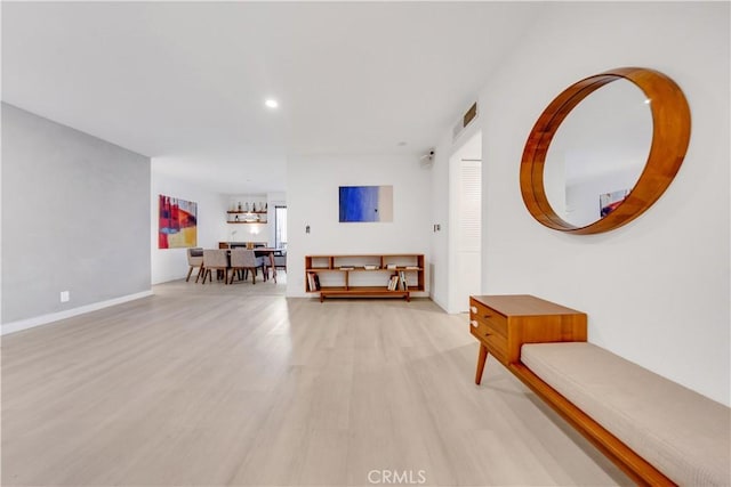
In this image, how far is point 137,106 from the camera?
117 inches

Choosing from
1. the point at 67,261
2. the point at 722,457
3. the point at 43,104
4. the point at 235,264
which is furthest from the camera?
the point at 235,264

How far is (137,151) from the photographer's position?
14.9ft

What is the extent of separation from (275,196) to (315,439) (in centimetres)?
856

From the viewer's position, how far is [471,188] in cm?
366

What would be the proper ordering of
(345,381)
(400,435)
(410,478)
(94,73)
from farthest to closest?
(94,73) > (345,381) > (400,435) > (410,478)

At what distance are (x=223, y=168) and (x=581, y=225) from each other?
6052 mm

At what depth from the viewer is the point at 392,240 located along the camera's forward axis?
4.69 metres

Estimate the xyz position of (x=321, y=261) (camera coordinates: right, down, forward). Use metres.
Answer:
(-0.78, 0.32, 4.79)

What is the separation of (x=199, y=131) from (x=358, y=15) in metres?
2.92

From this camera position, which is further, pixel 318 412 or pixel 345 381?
pixel 345 381

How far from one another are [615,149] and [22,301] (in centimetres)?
550

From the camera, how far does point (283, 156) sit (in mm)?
4785

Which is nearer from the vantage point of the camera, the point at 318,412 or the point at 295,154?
the point at 318,412

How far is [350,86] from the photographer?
8.37ft

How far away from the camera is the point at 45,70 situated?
7.64ft

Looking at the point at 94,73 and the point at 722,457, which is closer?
the point at 722,457

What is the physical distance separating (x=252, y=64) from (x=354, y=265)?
10.5 feet

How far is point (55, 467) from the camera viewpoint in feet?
3.97

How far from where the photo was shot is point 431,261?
14.9 feet

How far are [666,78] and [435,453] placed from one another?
6.02 ft

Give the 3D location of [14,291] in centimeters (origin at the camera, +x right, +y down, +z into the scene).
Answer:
(-391, 53, 302)

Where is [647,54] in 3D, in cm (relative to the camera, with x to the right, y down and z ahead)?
(118, -79, 114)
